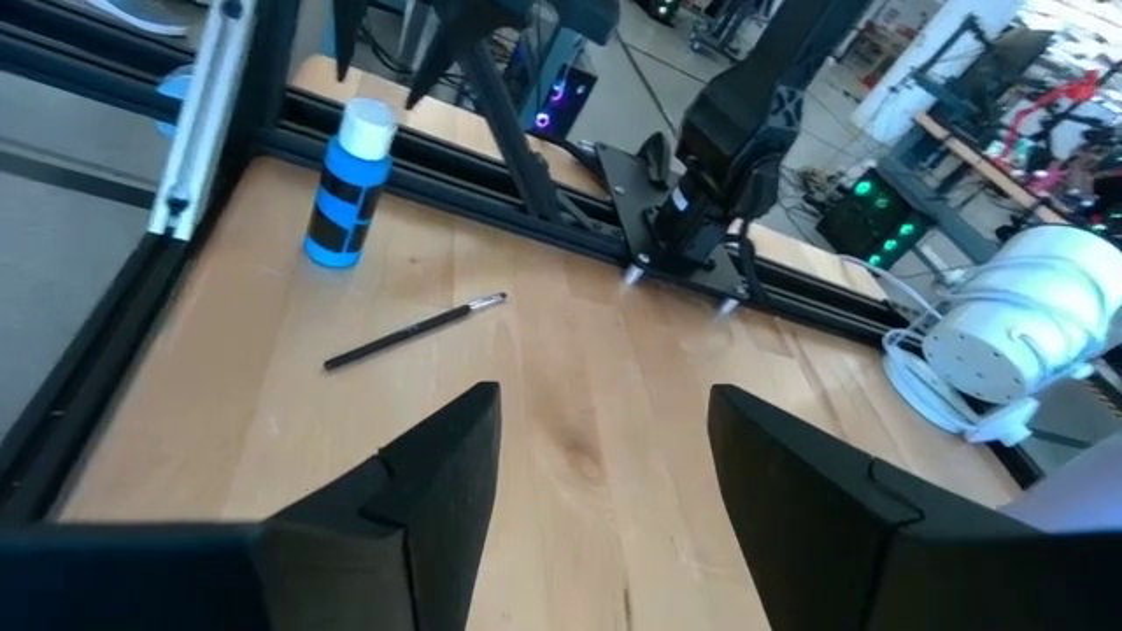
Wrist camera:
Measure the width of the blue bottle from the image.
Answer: 1.3 inches
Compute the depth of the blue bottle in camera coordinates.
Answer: 11.8 inches
